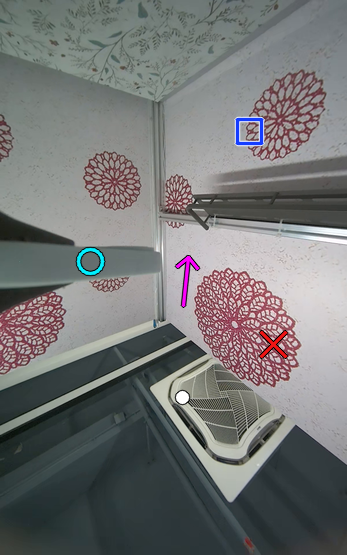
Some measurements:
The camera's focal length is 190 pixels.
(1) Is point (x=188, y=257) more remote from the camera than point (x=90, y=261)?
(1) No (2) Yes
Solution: 2
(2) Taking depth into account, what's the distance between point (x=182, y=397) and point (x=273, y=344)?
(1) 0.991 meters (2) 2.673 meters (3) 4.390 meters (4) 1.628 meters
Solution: 4
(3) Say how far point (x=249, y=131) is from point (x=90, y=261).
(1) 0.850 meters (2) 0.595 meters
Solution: 2
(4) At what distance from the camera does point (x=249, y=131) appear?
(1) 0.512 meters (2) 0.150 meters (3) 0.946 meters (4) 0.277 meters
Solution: 1
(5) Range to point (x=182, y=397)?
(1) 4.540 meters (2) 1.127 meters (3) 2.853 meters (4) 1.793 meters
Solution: 4
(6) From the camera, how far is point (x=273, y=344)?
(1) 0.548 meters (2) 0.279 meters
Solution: 1
